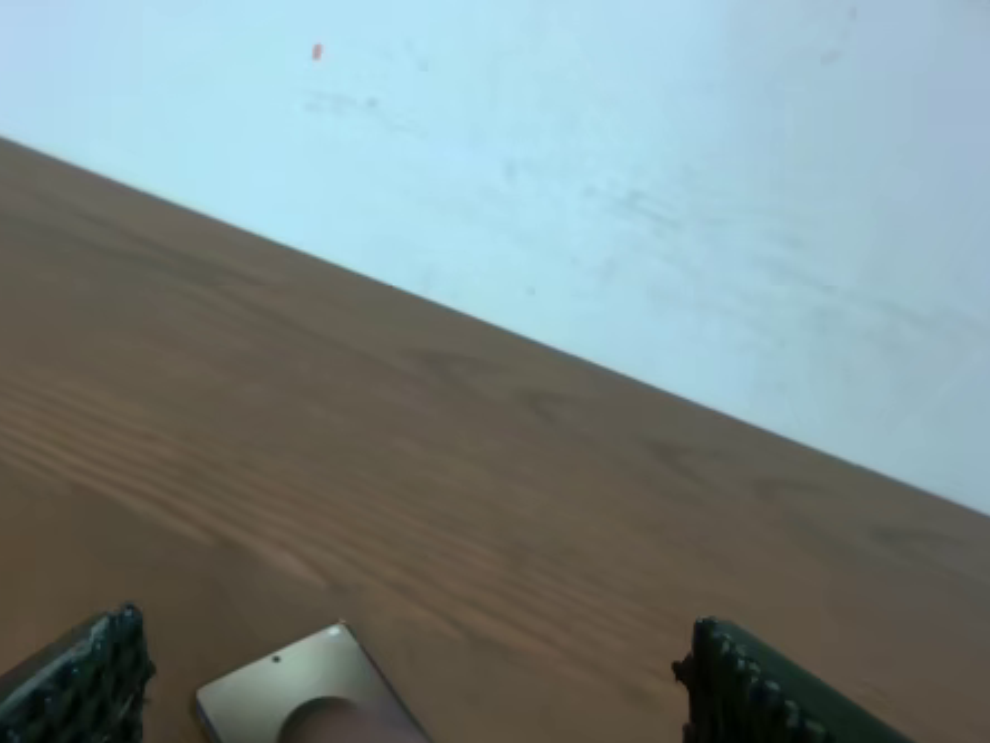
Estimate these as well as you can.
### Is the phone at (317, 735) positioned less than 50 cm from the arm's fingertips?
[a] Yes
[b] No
a

